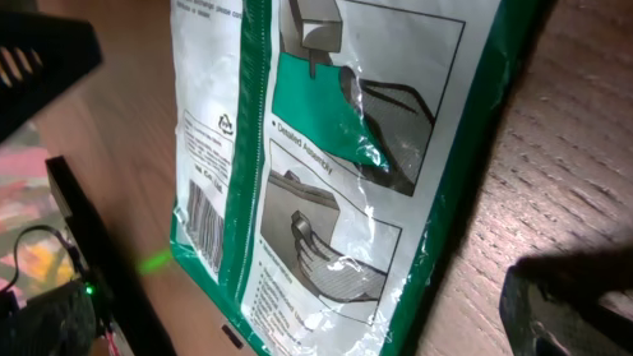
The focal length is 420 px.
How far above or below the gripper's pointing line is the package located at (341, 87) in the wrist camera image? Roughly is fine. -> up: 2 inches
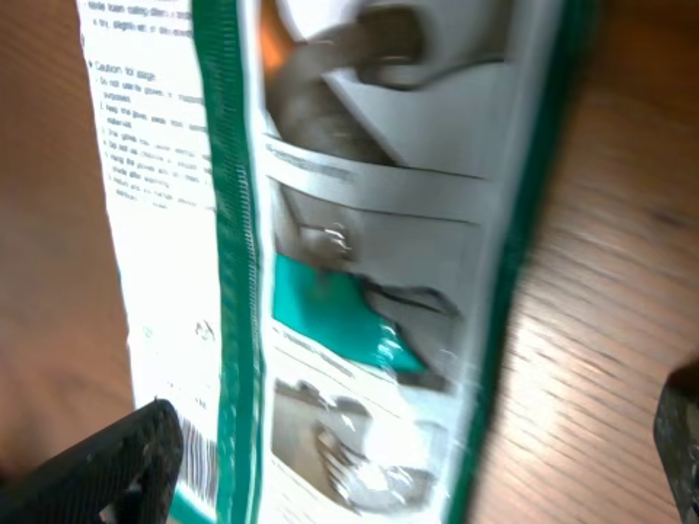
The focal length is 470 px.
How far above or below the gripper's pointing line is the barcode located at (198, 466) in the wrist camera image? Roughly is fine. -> down: 3 inches
